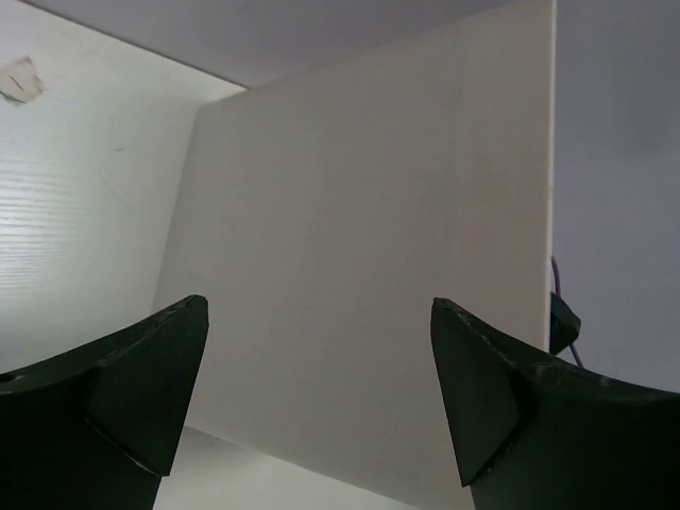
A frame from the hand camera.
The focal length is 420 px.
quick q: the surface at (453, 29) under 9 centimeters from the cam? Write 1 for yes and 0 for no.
0
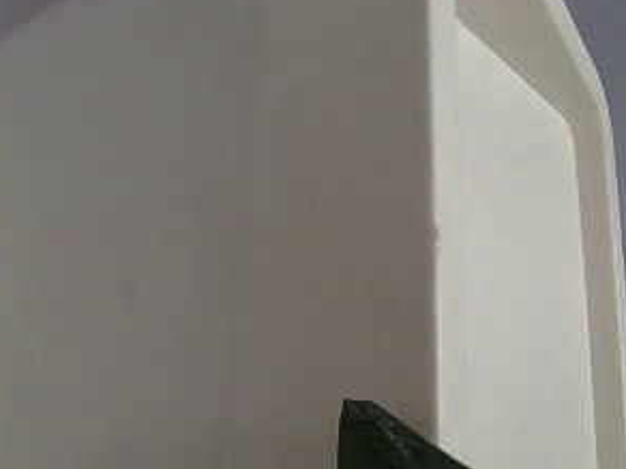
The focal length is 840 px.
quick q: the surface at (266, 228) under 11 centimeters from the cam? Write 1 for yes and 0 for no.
0
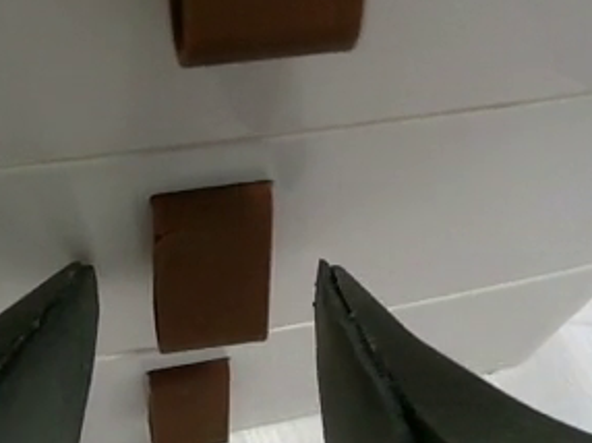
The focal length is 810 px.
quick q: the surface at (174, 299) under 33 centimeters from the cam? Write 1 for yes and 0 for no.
1
